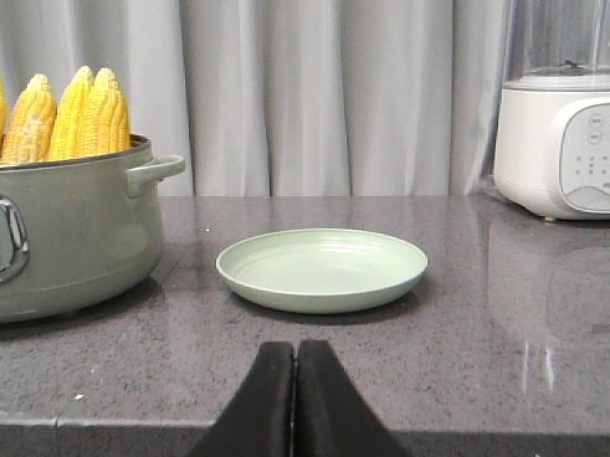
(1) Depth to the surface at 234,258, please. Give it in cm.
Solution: Its depth is about 60 centimetres.
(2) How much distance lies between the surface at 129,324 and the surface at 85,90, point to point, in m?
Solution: Roughly 0.27 metres in a straight line.
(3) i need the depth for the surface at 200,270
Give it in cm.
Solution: About 63 centimetres from the camera.
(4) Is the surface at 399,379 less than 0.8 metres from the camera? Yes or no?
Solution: yes
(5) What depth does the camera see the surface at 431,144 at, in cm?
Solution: 94 centimetres.
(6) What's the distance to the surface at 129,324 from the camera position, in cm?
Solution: Depth: 50 centimetres.
